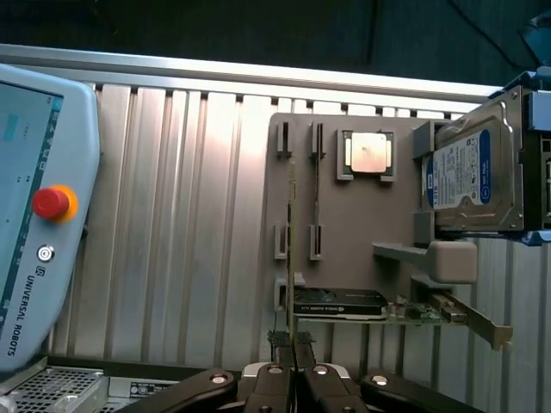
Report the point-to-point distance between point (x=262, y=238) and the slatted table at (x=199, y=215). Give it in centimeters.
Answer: 7.4 centimeters
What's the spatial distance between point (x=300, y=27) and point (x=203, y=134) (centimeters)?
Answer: 108.8 centimeters
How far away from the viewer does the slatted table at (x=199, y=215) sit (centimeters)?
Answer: 37.3 centimeters
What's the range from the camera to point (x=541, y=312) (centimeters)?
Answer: 38.0 centimeters
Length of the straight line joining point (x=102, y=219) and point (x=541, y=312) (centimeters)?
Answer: 50.2 centimeters
